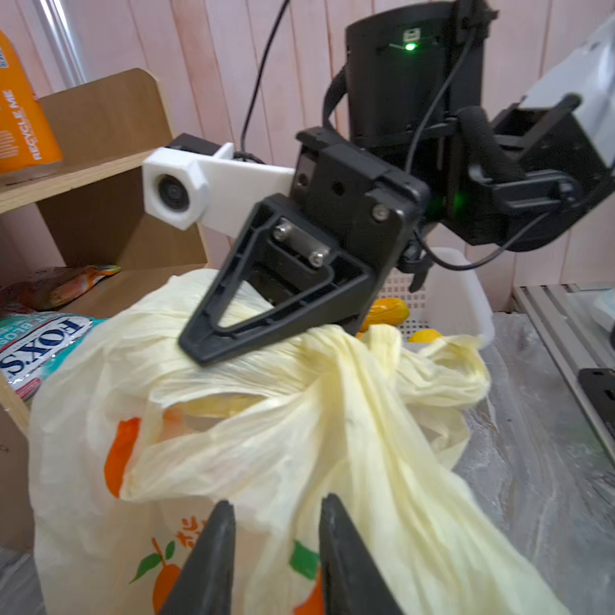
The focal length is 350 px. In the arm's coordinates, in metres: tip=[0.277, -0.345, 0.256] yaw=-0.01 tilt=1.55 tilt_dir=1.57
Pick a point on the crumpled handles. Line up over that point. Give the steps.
Crumpled handles: pixel (406, 361)
Spot straight below the gripper: (290, 565)
Error right in the picture ≈ 0.053 m
Error up in the picture ≈ 0.055 m
Picture right, in the arm's axes = (cos(yaw), sin(yaw)) = (cos(-0.01), sin(-0.01)) = (1.000, -0.010)
Picture up, in the arm's axes = (-sin(yaw), cos(yaw)) = (0.010, 1.000)
Move = error right × picture right + error up × picture up = 0.053 × (1.000, -0.010) + 0.055 × (0.010, 1.000) = (0.054, 0.054) m
New position = tip + move = (0.277, -0.345) + (0.054, 0.054) = (0.331, -0.291) m
Distance to move = √(0.054² + 0.054²) = 0.076 m
Already lined up (within 0.02 m)? 0.076 ≥ 0.02, so no
